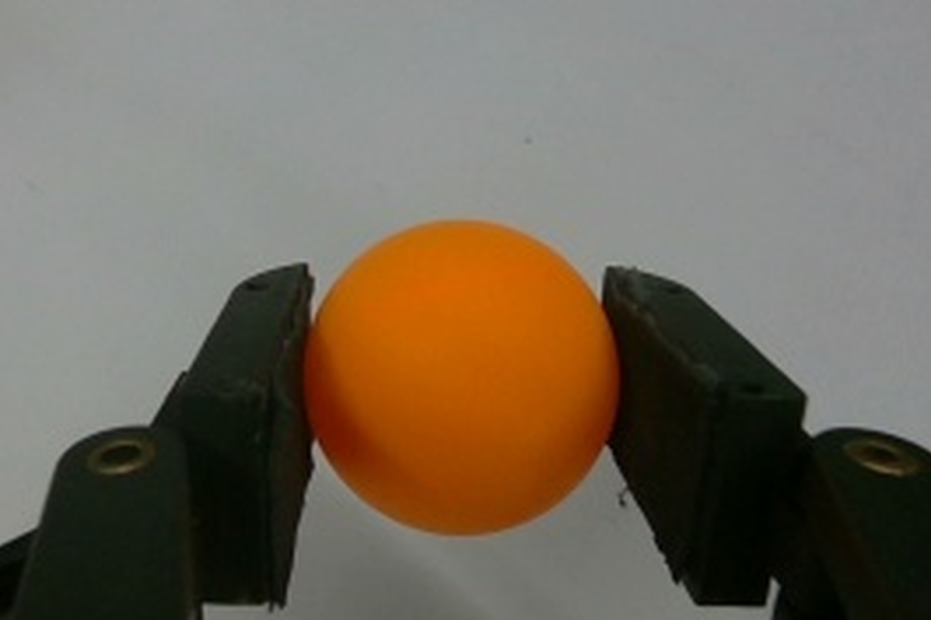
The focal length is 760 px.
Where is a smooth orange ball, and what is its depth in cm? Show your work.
Pixel: (460, 362)
Edge pixels: (462, 222), (462, 534)
Size in pixels = 534 − 222 = 312 px
True size ≈ 3.4 cm
Depth = focal length × true size ÷ size in pixels = 760 × 3.4 ÷ 312 = 8.3 cm
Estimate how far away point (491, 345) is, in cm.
7.7
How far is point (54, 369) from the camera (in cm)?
17.3
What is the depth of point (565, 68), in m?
0.23
